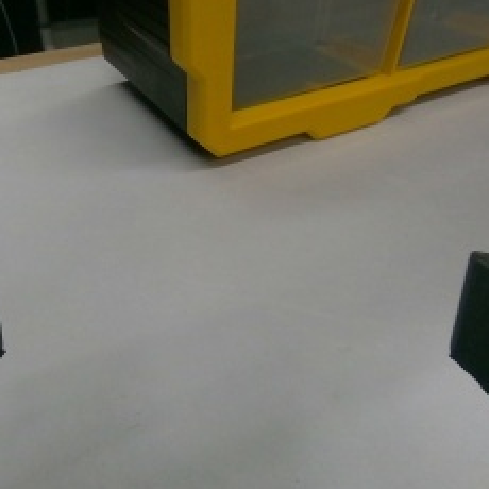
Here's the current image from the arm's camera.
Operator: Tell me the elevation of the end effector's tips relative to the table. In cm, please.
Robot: 5.6
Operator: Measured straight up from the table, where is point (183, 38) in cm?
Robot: 7.2
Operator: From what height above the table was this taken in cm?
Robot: 13.5
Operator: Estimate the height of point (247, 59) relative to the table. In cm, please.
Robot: 5.4
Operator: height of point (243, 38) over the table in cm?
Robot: 6.5
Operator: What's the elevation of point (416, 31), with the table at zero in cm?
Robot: 5.0
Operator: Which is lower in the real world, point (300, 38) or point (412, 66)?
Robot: point (412, 66)
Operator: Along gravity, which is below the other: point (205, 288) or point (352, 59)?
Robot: point (205, 288)
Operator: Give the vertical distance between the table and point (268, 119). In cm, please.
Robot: 2.4
